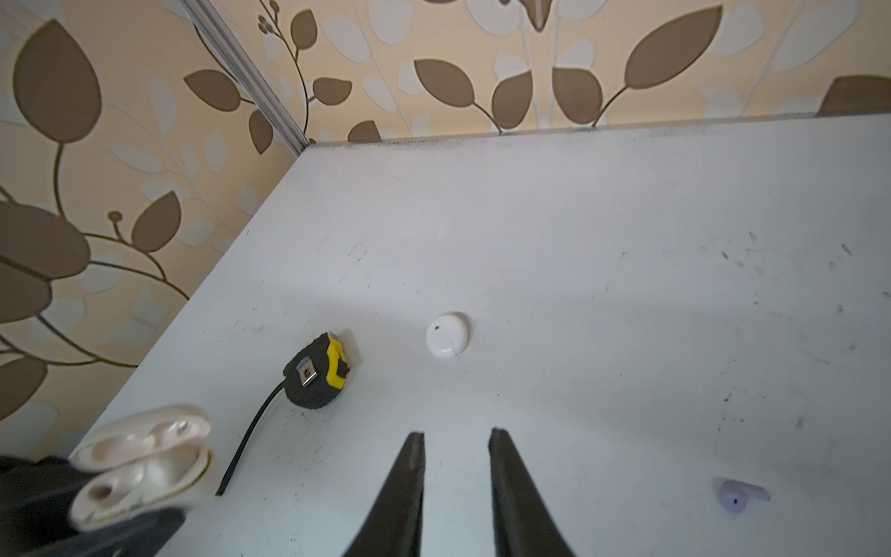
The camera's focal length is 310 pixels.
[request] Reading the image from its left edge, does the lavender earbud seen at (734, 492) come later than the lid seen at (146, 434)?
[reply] yes
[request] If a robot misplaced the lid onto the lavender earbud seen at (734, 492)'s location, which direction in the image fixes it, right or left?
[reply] left
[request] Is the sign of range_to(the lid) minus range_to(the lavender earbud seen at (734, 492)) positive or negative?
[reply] negative
